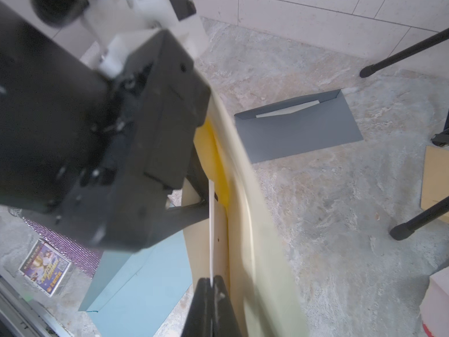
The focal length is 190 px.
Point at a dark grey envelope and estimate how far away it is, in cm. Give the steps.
Pixel: (322, 126)
Opposite edges: (292, 98), (303, 152)
Span in pixels = √((303 − 292)² + (152 − 98)²) = 55 px
Physical span ≈ 11.0 cm
Depth = focal length × physical span ÷ span in pixels = 190 × 11.0 ÷ 55 = 38.0 cm
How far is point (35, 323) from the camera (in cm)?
33.7
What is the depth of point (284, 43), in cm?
46.4
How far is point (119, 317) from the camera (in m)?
0.32
